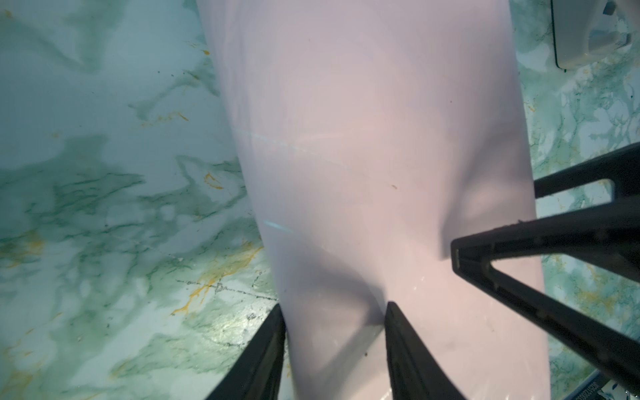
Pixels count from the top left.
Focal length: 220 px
1. Need depth of pixel (x=177, y=228) from the camera.
13.2 centimetres
2. How much distance separates the camera from pixel (x=481, y=114)?
10.5 centimetres
3. Which lies at a shorter distance from the camera: pixel (x=322, y=223) or pixel (x=531, y=353)?
pixel (x=322, y=223)
4. I want to know how far pixel (x=218, y=321) is from the camera.
14.1 centimetres
